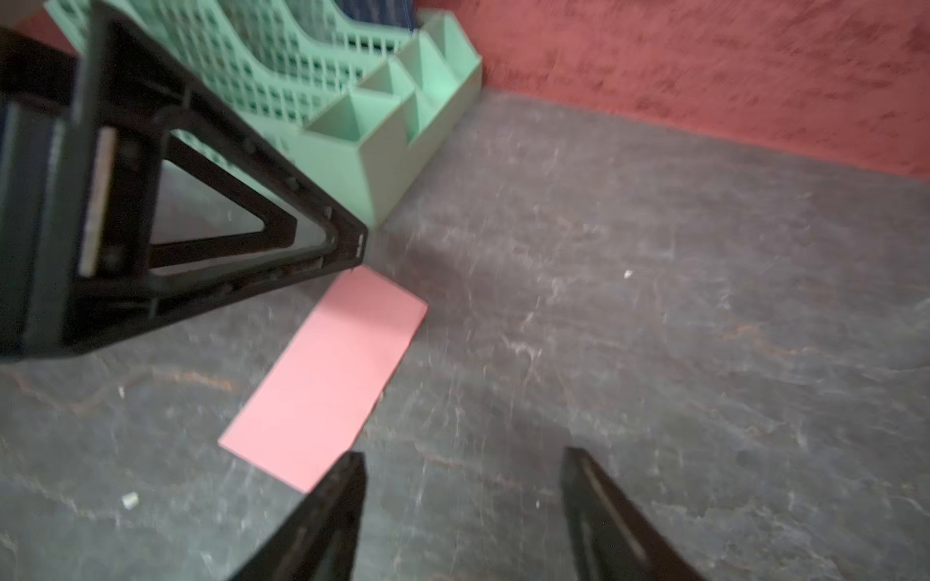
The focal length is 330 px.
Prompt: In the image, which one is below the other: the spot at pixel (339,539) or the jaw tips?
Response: The spot at pixel (339,539) appears below the jaw tips in the image.

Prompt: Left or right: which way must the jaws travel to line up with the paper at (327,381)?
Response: Left, no doubt.

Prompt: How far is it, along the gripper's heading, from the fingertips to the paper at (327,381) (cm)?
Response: Something like 12.7 centimeters.

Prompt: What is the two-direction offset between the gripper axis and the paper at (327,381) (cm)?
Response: Shift 10.2 centimeters left and 8.4 centimeters down.

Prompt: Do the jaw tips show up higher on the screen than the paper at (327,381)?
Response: No.

